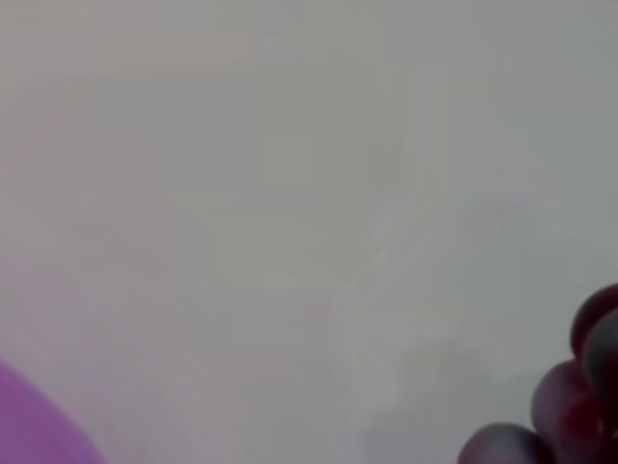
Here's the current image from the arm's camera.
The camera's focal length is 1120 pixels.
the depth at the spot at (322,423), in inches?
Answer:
It's roughly 9.9 in from the lens.
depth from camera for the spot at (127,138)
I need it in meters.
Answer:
Looks like 0.305 m.
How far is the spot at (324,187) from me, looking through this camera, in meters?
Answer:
Close to 0.294 m.
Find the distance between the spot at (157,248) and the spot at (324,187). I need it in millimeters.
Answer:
Roughly 47 mm.
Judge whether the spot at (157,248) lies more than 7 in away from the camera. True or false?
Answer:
True.
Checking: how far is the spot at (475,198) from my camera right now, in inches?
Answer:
I'd say 11.5 in.
